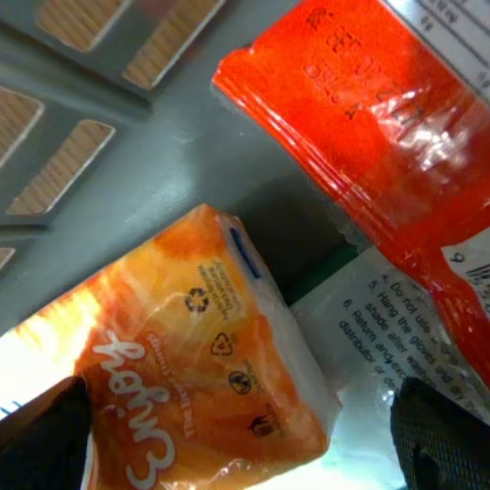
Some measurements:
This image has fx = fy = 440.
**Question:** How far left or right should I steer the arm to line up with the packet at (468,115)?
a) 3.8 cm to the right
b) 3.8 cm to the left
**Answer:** a

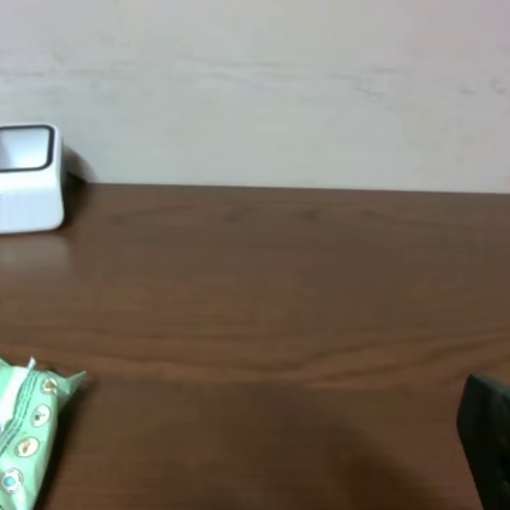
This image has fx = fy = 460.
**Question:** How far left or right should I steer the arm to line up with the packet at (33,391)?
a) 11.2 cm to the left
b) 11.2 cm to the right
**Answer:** a

